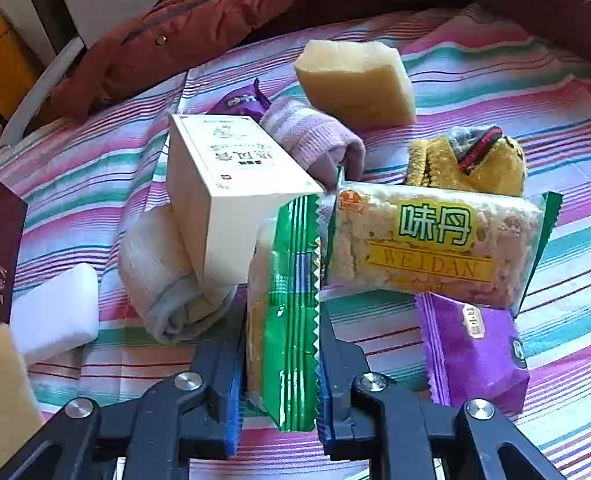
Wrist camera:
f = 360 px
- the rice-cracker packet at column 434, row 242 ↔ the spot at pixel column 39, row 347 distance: 25.7 cm
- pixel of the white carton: column 231, row 195
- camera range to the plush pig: Not in this picture
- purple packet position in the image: column 475, row 346
